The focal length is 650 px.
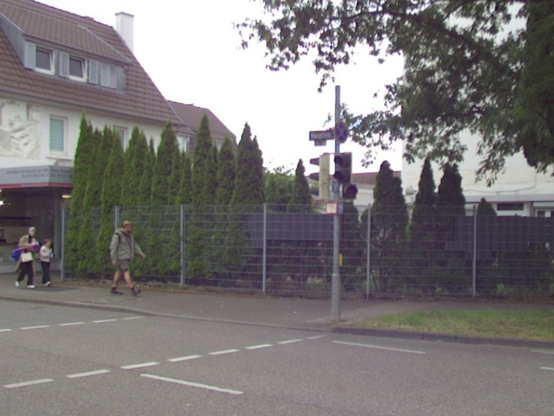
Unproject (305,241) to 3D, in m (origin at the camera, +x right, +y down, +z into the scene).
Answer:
(0.69, 0.80, 15.79)

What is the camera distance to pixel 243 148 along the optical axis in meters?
16.2

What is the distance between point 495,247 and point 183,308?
731 centimetres

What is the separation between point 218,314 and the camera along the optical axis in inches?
513

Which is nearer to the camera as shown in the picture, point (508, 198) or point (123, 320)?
point (123, 320)

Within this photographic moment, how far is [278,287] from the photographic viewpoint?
1593 cm

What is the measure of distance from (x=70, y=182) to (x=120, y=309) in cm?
739

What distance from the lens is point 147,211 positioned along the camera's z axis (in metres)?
17.7

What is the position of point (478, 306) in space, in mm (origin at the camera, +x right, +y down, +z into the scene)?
(4433, 2097, 14150)

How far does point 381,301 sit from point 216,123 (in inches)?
1637

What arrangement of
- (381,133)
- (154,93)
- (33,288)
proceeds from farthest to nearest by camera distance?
(154,93)
(33,288)
(381,133)

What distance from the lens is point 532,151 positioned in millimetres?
13413

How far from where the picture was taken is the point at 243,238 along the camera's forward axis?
52.3 feet

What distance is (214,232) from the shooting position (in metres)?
16.5

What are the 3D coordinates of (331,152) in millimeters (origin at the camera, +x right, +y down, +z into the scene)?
(1028, -997, 12091)

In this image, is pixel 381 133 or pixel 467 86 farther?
pixel 381 133

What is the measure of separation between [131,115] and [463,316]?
19.4 meters

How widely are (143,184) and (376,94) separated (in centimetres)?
680

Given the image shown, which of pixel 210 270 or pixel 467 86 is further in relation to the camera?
pixel 210 270

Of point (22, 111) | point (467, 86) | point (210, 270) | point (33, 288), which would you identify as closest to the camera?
point (467, 86)

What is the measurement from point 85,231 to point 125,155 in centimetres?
244

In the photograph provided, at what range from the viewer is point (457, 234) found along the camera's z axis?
15.4 m

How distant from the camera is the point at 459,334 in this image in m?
10.1
